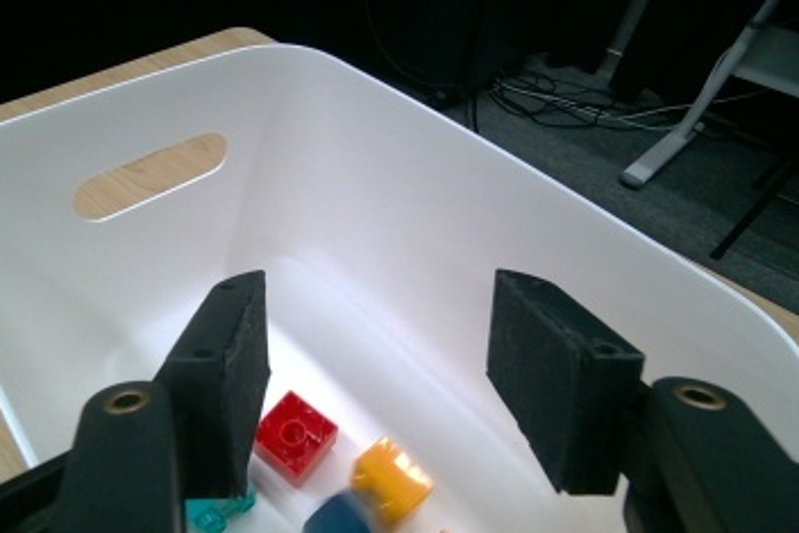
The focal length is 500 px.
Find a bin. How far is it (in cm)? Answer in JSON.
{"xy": [366, 180], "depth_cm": 25.8}
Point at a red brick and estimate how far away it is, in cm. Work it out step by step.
Location: (293, 432)
Endpoints: (271, 466), (315, 410)
Apparent size = √((315 − 271)² + (466 − 410)²) = 71 px
True size ≈ 3.3 cm
Depth = focal length × true size / apparent size = 500 × 3.3 / 71 = 23.2 cm
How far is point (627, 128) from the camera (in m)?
1.727
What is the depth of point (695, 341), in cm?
16.3
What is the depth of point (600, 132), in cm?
170.4
